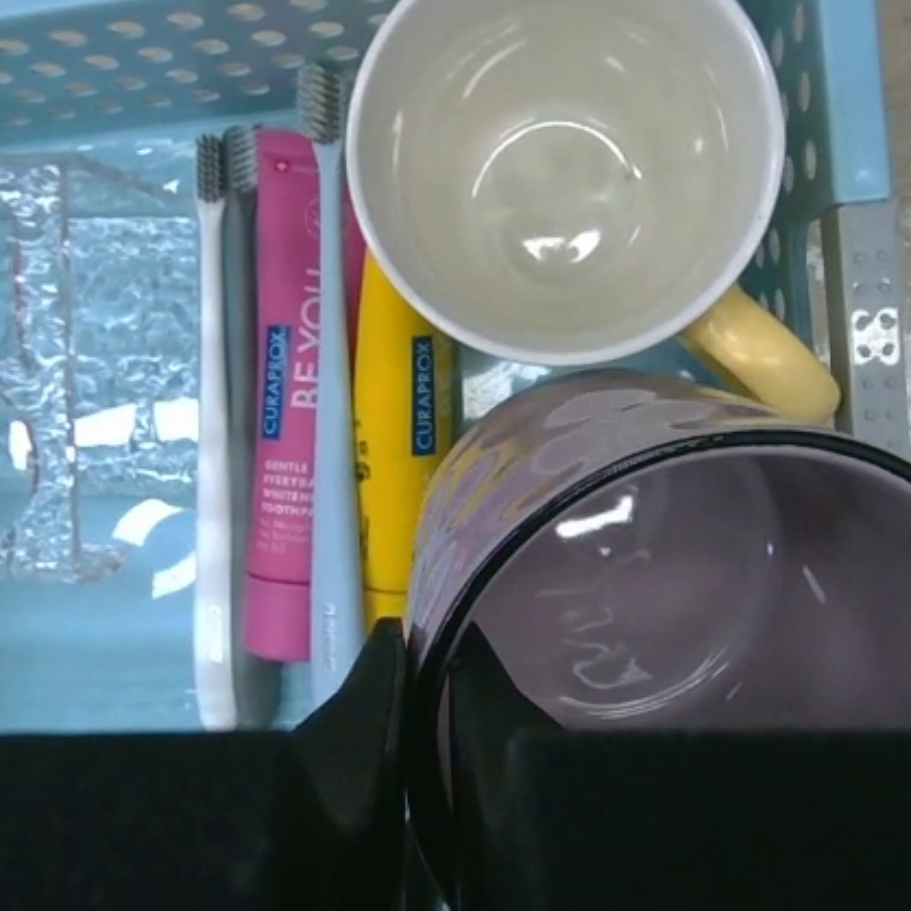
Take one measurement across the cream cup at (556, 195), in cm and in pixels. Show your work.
Real span: about 7.8 cm
Opposite edges: (364, 235), (782, 149)
Apparent span = sqrt((782 - 364)^2 + (235 - 149)^2) = 427 px
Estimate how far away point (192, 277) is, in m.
0.292
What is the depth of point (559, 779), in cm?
3.4
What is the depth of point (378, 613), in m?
0.254
